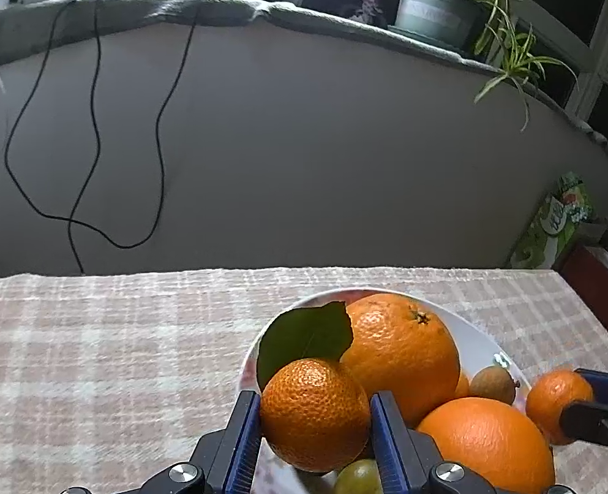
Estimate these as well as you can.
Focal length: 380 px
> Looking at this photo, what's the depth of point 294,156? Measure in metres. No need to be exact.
Roughly 0.54 m from the viewpoint.
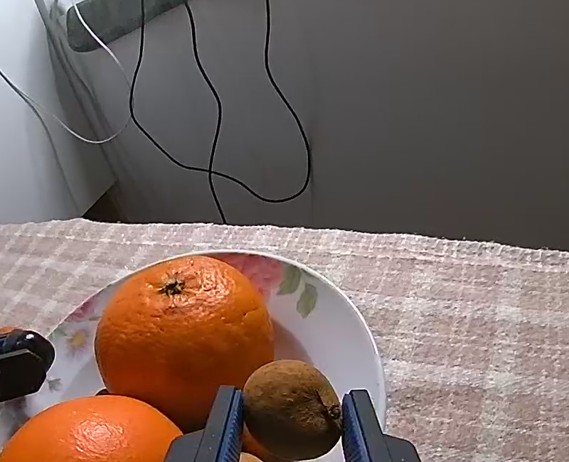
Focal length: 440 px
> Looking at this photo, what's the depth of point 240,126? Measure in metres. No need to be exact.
Roughly 0.57 m from the viewpoint.
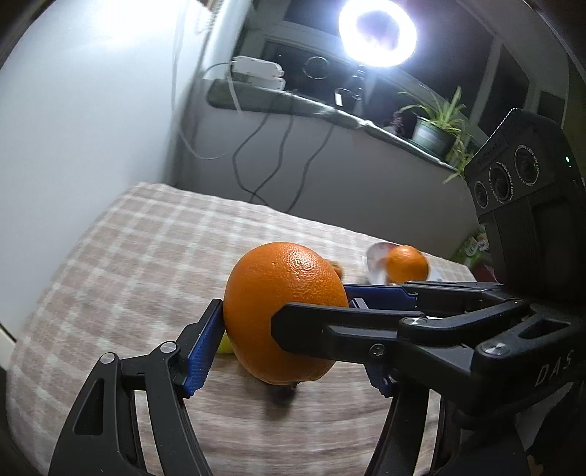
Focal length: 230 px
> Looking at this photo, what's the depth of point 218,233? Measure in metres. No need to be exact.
Roughly 0.30 m from the viewpoint.
